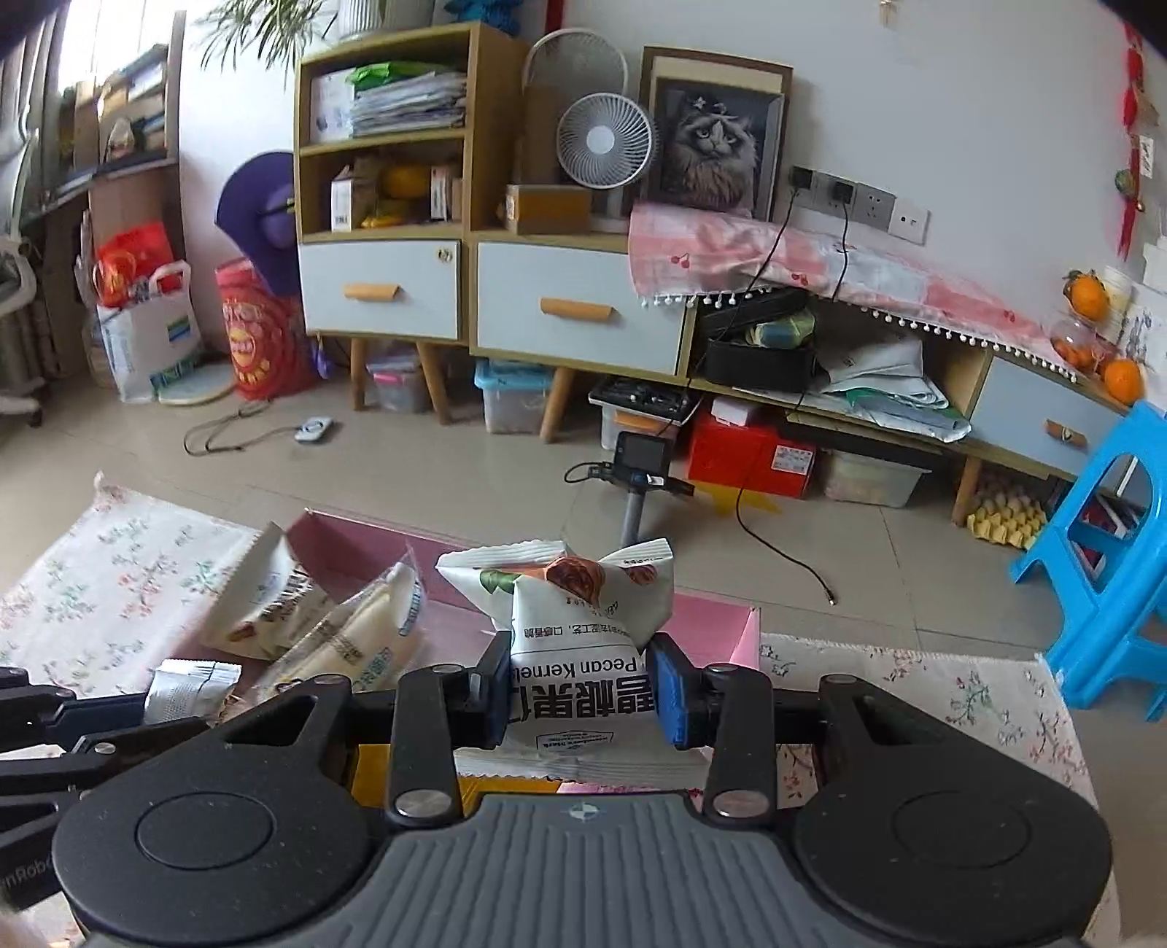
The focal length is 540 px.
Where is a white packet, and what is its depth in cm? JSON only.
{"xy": [581, 620], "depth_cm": 12.5}
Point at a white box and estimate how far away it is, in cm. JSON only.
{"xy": [334, 97], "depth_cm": 71.1}
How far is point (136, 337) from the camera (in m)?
1.055
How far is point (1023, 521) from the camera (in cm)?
93.3
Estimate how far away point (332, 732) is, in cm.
7.2
